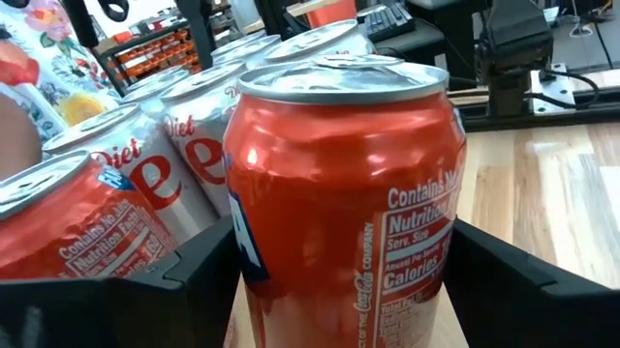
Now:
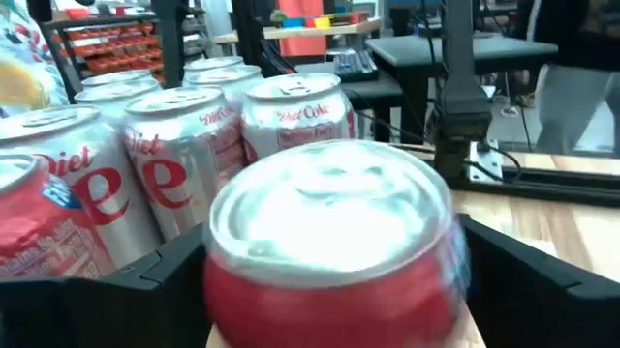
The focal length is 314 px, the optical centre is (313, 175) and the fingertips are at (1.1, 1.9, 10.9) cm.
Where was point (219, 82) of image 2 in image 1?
[241, 57]
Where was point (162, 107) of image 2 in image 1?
[189, 89]
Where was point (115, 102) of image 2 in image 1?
[154, 97]
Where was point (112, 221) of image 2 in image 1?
[170, 204]
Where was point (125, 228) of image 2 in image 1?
[182, 209]
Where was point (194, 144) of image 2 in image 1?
[225, 118]
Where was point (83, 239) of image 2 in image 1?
[141, 216]
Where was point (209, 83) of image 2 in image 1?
[232, 60]
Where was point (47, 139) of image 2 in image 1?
[100, 138]
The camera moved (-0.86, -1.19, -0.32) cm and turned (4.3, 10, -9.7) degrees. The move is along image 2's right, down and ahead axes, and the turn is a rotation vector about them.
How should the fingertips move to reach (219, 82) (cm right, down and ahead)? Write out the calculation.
Same point in image 1: (241, 57)
Lens distortion: small
With the camera's turn undone = (241, 57) rotated by (-4.3, -10, 9.7) degrees = (203, 63)
Shift in y = 63 - 82 = -19 px
Pixels from centre = 63 - 175 = -112 px
Depth = (focal length * move down - pixels from centre * move ahead) / shift = (314 * (-1.19) - (-112) * (-0.32)) / (-19) = (-373.66 - 35.84) / (-19) = -409.5 / (-19) = 21.6 cm
Right of the camera = (x - centre x) * depth / focal length = (219 - 313) * 21.6 / 314 = -6.5 cm
Down from the camera = (y - centre y) * depth / focal length = (82 - 175) * 21.6 / 314 = -6.4 cm
From the fingertips = (right, down, depth) - fingertips = (-6.5, -6.4, 21.6) - (1.1, 1.9, 10.9) = (-7.6, -8.3, 10.7) cm
Is that point where the fingertips would close? no
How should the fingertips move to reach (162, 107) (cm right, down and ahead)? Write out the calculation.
Same point in image 1: (189, 89)
Lens distortion: small
With the camera's turn undone = (189, 89) rotated by (-4.3, -10, 9.7) degrees = (140, 82)
Shift in y = 82 - 107 = -25 px
Pixels from centre = 82 - 175 = -93 px
Depth = (focal length * move down - pixels from centre * move ahead) / shift = (314 * (-1.19) - (-93) * (-0.32)) / (-25) = (-373.66 - 29.76) / (-25) = -403.42 / (-25) = 16.1 cm
Right of the camera = (x - centre x) * depth / focal length = (162 - 313) * 16.1 / 314 = -7.7 cm
Down from the camera = (y - centre y) * depth / focal length = (107 - 175) * 16.1 / 314 = -3.5 cm
From the fingertips = (right, down, depth) - fingertips = (-7.7, -3.5, 16.1) - (1.1, 1.9, 10.9) = (-8.8, -5.4, 5.2) cm
Is that point where the fingertips would close? no
